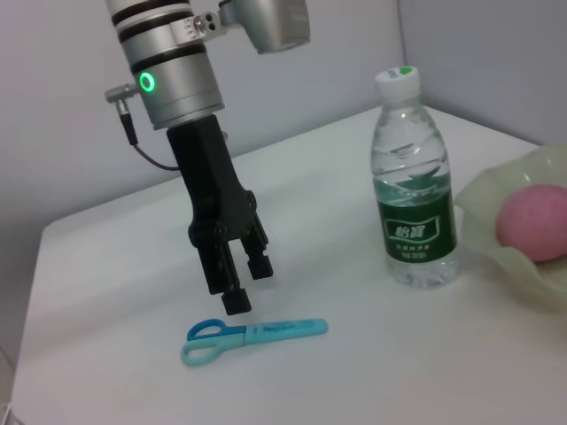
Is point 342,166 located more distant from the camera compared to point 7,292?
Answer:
no
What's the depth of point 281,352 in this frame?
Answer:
The depth is 16.6 in.
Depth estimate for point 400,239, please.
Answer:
It's roughly 16.7 in from the lens.
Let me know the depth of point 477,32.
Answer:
I'd say 26.4 in.
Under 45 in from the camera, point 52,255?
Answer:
yes
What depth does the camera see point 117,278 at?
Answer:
23.2 in from the camera.
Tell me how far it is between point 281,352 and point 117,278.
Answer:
My estimate is 9.9 in.
